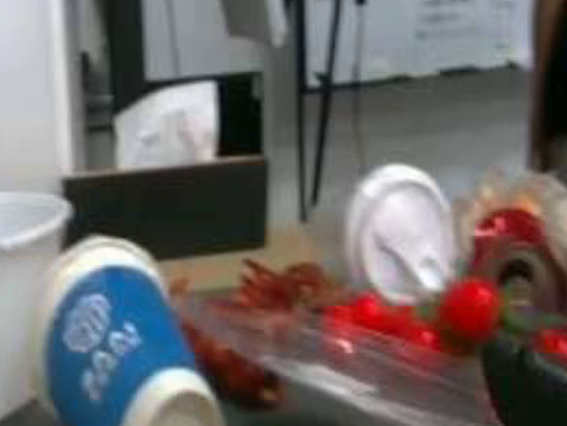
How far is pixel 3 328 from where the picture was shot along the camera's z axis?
1.269 ft

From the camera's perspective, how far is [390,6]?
9.326 ft

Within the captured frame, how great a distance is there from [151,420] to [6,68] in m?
0.552

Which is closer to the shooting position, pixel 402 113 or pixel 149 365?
pixel 149 365

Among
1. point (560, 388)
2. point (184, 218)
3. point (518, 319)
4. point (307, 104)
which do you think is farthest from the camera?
point (307, 104)

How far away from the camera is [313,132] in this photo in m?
2.920

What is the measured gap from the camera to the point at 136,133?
0.802 m

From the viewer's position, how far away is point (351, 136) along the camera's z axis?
3.137m

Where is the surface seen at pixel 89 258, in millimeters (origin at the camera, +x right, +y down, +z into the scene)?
(-102, 18, 371)

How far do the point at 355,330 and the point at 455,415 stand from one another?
0.376 feet

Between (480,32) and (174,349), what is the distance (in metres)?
2.788

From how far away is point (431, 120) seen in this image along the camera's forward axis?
3.222 m

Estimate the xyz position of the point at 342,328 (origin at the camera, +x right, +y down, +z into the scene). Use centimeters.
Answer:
(3.5, 5.5, 46.3)

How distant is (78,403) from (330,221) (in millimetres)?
337

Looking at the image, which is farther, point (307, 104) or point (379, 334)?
point (307, 104)

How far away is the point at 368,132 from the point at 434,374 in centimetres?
277.9

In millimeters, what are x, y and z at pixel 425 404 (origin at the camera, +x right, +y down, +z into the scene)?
(69, 73, 373)

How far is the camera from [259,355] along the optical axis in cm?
38.2

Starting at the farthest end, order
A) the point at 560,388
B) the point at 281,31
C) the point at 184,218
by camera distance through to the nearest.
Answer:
the point at 281,31 → the point at 184,218 → the point at 560,388

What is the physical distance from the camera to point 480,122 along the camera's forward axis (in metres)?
3.276

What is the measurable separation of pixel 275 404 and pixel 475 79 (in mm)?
2935

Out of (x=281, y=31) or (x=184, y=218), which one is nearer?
(x=184, y=218)

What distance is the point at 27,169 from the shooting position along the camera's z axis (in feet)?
2.572
